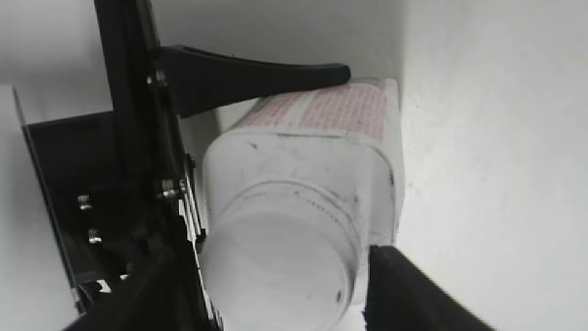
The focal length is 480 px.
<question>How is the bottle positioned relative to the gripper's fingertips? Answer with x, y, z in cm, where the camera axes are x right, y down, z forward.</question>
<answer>(0.8, -2.7, 0.2)</answer>
